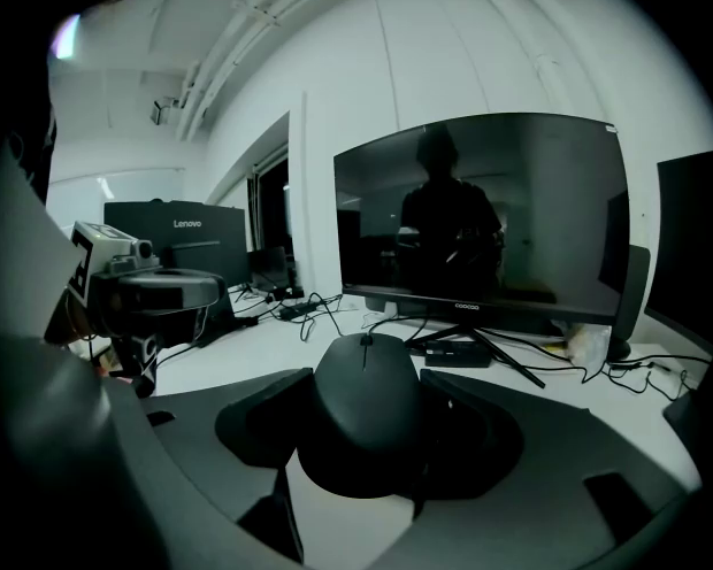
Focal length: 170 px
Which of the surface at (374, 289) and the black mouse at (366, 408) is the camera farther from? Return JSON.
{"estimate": "surface at (374, 289)"}
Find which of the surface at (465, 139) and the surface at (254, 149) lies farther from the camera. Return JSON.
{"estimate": "surface at (254, 149)"}
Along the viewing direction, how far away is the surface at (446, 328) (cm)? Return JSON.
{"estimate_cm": 39.9}
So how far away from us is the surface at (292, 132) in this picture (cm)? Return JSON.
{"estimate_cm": 70.1}
